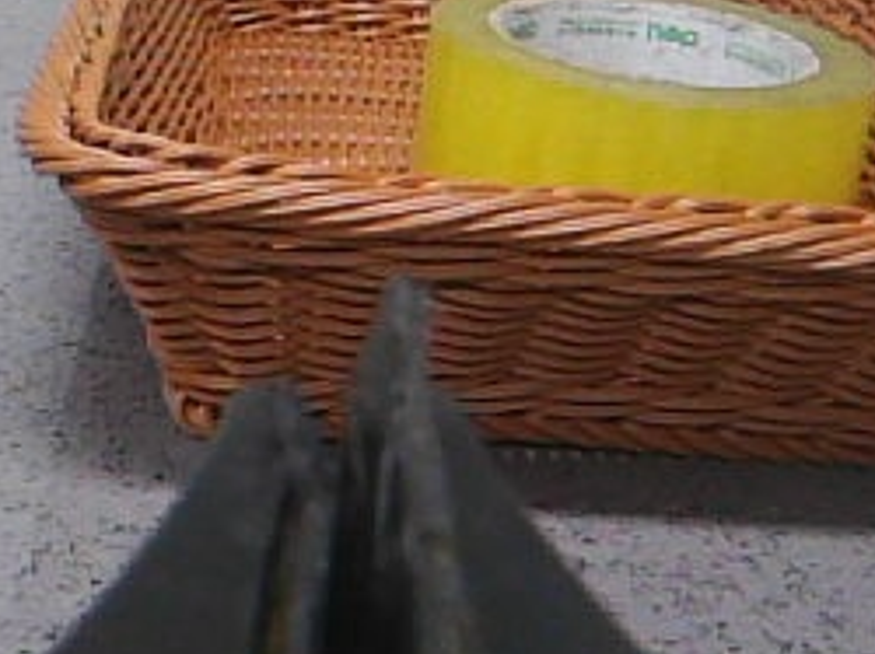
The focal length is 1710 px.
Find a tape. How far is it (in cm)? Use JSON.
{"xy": [561, 78], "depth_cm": 38.5}
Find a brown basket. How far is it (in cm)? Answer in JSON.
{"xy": [222, 110], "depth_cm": 51.7}
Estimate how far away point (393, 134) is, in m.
0.512
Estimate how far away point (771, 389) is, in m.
0.336
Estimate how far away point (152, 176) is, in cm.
29.8
